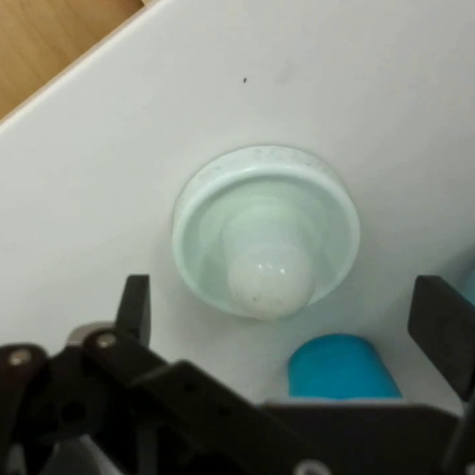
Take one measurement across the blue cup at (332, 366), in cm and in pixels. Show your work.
Physical size ~ 6.2 cm
Endpoints: (287, 366), (385, 366)
Size in pixels = 385 - 287 = 98 px
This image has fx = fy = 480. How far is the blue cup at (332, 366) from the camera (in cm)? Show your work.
Depth = focal length * physical size / size in pixels = 480 * 6.2 / 98 = 30.4 cm
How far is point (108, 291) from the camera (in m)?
0.310
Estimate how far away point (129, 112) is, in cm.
24.6
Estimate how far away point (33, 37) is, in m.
0.381
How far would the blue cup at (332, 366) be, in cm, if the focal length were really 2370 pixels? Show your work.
Depth = focal length * physical size / size in pixels = 2370 * 6.2 / 98 = 149.9 cm
